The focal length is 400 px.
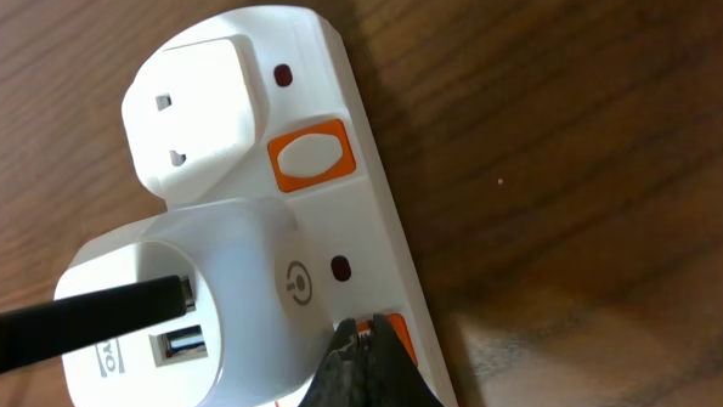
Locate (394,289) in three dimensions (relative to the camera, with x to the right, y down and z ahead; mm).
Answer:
(9, 23, 106)

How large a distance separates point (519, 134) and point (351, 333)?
0.072 m

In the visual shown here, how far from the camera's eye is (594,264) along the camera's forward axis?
0.348 feet

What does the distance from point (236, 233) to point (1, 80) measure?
209mm

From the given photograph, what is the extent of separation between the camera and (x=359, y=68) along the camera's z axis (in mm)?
128

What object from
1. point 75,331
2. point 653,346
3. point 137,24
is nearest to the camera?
point 75,331

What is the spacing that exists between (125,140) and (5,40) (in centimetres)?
10.2

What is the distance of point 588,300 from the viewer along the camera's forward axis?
107mm

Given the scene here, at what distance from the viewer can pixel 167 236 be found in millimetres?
82

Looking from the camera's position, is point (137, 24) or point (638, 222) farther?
point (137, 24)

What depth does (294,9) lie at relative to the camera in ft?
0.375

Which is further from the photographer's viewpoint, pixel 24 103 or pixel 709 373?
pixel 24 103

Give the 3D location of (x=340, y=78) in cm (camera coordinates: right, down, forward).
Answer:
(-0.6, -3.6, 11.4)

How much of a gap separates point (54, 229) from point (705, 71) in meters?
0.251

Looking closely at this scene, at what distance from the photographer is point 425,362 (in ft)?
0.343

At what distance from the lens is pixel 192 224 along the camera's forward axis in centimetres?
8.2

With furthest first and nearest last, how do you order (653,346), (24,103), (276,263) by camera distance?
(24,103)
(653,346)
(276,263)

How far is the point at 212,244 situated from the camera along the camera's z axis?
7.9 centimetres

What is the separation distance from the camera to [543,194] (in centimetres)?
11.0

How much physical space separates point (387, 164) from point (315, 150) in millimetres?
27

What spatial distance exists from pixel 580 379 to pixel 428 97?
9.0 cm

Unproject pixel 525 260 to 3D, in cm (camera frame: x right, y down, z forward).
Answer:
(4.6, 1.6, 11.2)

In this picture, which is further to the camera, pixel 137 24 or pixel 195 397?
pixel 137 24
